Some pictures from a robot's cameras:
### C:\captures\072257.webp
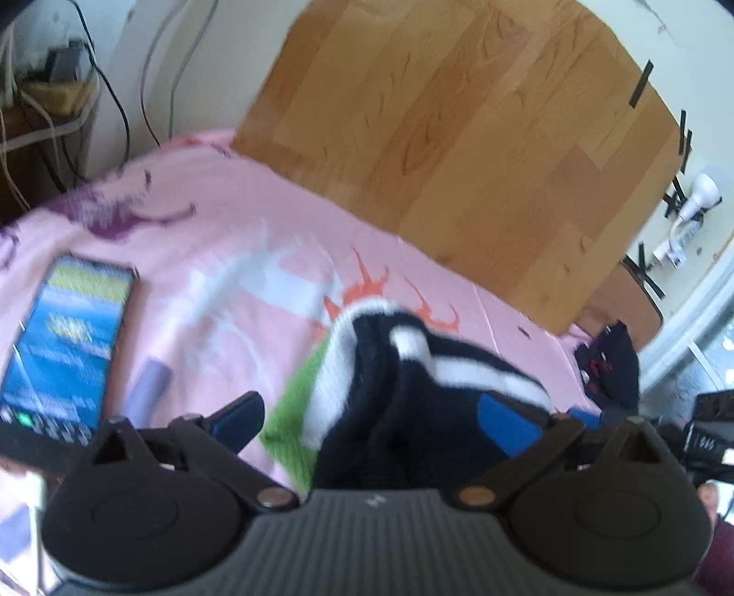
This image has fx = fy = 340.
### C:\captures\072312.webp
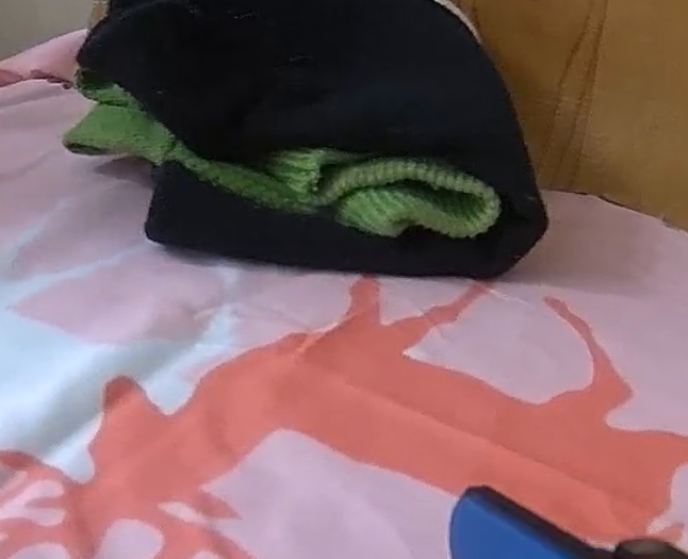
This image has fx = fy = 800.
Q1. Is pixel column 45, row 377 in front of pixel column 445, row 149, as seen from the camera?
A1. yes

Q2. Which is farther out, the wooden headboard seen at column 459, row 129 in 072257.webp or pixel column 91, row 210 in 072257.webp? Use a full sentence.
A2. Of the wooden headboard seen at column 459, row 129 in 072257.webp and pixel column 91, row 210 in 072257.webp, the camera is farther from the wooden headboard seen at column 459, row 129 in 072257.webp.

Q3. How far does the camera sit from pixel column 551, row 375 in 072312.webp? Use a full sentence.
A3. Pixel column 551, row 375 in 072312.webp has a depth from the camera of 0.255 meters.

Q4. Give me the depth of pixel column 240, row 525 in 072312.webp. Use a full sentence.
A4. In camera coordinates, pixel column 240, row 525 in 072312.webp has a depth of 0.179 meters.

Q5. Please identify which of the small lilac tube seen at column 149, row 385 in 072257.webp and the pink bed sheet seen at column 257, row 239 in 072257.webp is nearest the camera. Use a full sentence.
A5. In the comparison between the small lilac tube seen at column 149, row 385 in 072257.webp and the pink bed sheet seen at column 257, row 239 in 072257.webp, the closer to the camera is the small lilac tube.

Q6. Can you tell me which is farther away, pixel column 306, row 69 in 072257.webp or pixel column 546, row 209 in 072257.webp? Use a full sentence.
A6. Out of pixel column 306, row 69 in 072257.webp and pixel column 546, row 209 in 072257.webp, the one further from the camera is pixel column 546, row 209 in 072257.webp.

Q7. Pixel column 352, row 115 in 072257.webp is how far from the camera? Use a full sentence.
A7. Looking through the camera, pixel column 352, row 115 in 072257.webp is about 0.468 meters away.

